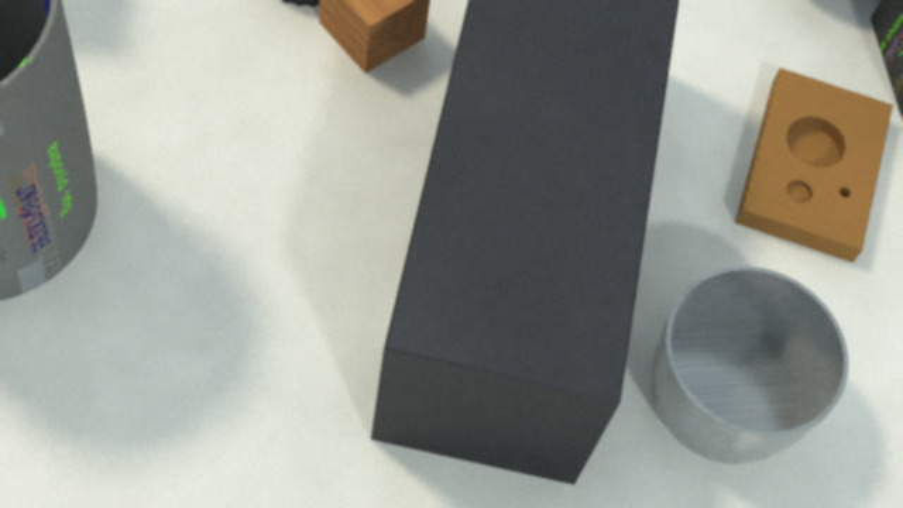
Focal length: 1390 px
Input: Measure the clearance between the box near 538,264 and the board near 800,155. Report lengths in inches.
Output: 1.8 inches
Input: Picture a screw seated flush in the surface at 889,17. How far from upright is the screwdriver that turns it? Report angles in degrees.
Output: 90°
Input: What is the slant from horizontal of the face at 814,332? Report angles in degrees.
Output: 87°
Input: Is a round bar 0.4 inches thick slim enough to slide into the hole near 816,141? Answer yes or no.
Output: yes
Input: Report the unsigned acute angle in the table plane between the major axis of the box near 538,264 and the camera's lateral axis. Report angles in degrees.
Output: 79°
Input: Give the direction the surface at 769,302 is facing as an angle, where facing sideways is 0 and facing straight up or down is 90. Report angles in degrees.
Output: 4°
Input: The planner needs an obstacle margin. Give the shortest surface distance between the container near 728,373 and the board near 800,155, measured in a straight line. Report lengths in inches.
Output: 1.6 inches
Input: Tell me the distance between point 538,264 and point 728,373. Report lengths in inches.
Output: 4.4 inches
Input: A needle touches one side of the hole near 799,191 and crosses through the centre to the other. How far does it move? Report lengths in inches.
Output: 0.4 inches
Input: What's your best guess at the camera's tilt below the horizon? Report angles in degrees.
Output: 61°
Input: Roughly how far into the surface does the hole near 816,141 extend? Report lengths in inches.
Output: 0.3 inches
